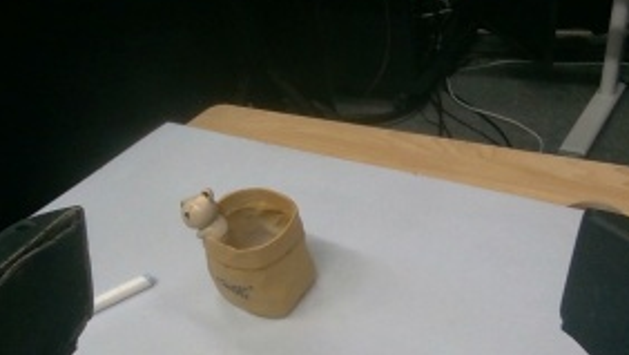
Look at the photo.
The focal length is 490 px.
From the lens, the tan pouch-shaped cup @ [262, 266] is about 13in away.
The distance of the tan pouch-shaped cup @ [262, 266] from the white pen @ [143, 282] is about 6in.
Side to side, the width of the tan pouch-shaped cup @ [262, 266] is about 3in.
